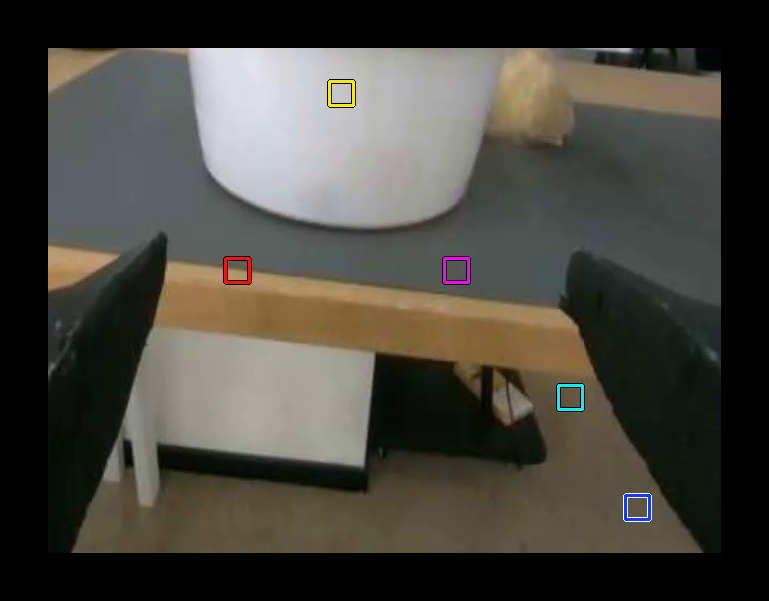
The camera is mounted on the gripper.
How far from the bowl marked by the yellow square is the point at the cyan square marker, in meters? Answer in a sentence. My estimate is 1.46 m.
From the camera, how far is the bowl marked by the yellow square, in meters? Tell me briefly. 0.27 m or so.
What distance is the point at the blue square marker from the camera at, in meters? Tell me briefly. Maybe 1.33 m.
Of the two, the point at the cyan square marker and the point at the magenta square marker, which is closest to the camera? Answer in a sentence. The nearer one is the point at the magenta square marker.
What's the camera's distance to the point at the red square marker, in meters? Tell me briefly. Roughly 0.28 m from the viewpoint.
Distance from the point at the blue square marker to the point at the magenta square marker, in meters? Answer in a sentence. I get 1.22 m.
